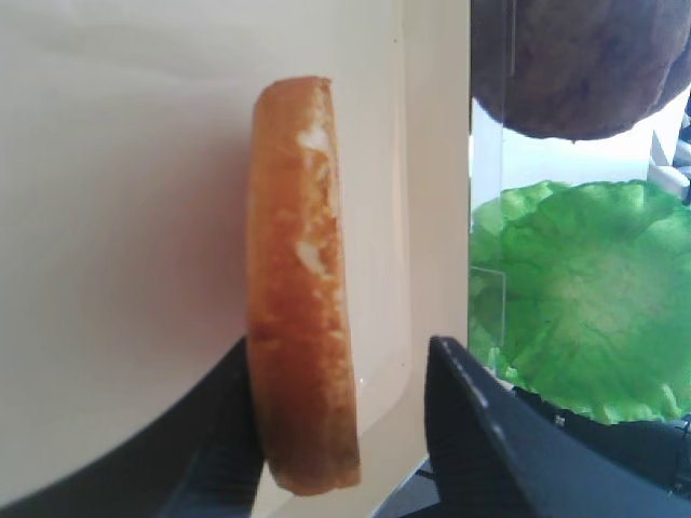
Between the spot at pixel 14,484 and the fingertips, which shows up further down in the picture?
The spot at pixel 14,484

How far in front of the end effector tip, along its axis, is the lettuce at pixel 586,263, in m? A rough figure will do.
0.12 m

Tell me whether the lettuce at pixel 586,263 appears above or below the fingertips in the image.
Above

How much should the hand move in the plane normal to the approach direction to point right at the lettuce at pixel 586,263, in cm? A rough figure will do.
Right: 11 cm, then down: 3 cm

